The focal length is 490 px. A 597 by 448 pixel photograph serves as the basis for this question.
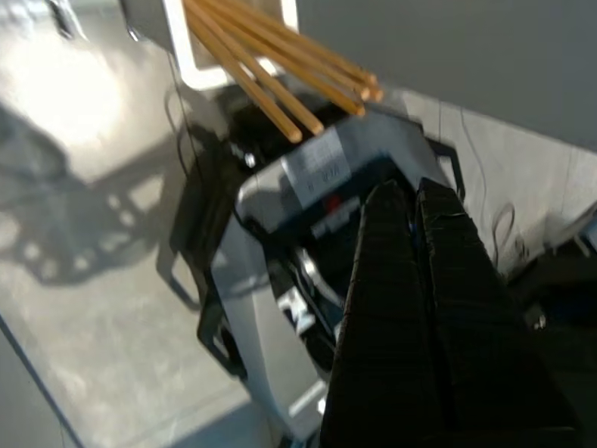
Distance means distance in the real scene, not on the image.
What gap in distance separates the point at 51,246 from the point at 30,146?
173 millimetres

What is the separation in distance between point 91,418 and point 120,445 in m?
0.111

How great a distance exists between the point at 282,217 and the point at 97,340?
474 millimetres

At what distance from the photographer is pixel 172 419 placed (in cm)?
116.5

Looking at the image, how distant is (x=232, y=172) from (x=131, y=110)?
0.222m

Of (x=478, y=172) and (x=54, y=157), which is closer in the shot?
(x=54, y=157)

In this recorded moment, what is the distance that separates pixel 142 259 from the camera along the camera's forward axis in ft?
3.142

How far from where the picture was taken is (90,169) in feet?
2.825

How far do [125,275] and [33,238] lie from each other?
0.530ft

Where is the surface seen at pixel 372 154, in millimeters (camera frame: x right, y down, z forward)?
(125, -118, 823)

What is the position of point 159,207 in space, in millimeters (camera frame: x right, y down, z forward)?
(-251, -30, 942)

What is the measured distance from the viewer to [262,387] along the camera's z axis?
881 millimetres

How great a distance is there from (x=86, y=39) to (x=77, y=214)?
0.927 feet

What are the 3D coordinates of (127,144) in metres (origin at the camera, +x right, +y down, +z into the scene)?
(-0.284, -0.133, 0.875)

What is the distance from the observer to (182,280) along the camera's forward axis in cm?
102.9

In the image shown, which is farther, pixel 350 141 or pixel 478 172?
pixel 478 172

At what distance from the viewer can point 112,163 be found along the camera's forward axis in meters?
0.875

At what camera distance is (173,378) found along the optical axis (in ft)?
3.689

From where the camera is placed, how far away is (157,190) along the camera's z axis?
930 millimetres

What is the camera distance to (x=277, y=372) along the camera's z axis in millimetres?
872
